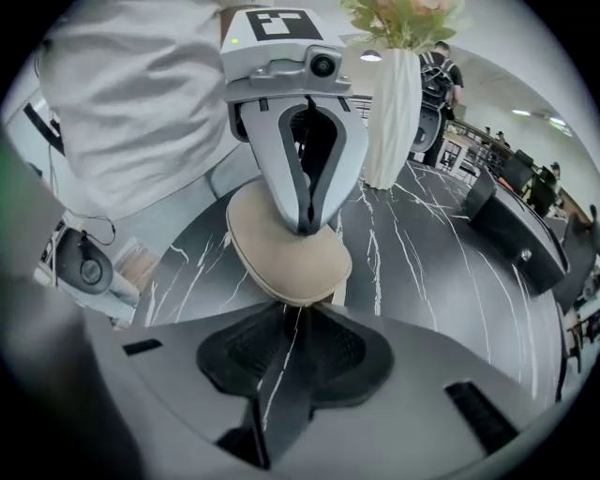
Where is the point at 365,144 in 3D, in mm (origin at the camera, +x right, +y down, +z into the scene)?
(49, -68, 90)

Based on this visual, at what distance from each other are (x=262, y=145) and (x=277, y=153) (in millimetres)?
12

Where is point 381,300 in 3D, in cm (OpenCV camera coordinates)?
(7.6, 6.1, 11.4)

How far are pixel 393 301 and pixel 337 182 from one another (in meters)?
0.119

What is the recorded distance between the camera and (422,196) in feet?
0.675

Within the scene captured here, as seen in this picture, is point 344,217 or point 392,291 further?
point 344,217

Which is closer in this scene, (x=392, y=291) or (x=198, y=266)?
(x=392, y=291)

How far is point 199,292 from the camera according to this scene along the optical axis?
0.133m

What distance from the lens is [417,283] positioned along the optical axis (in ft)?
0.384

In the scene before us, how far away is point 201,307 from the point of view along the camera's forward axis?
0.122 meters

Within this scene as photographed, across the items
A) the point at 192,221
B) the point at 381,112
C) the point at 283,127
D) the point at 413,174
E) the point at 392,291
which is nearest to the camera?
the point at 283,127

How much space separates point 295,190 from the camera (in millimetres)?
83

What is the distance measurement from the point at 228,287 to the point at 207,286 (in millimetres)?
28

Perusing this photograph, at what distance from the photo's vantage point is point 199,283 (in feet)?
0.459

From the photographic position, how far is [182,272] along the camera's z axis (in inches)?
5.93

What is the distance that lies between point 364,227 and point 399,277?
0.248 feet

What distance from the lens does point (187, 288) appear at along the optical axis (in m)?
0.136

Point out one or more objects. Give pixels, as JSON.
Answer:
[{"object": "white vase", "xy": [388, 112]}, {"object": "case", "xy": [280, 259]}]
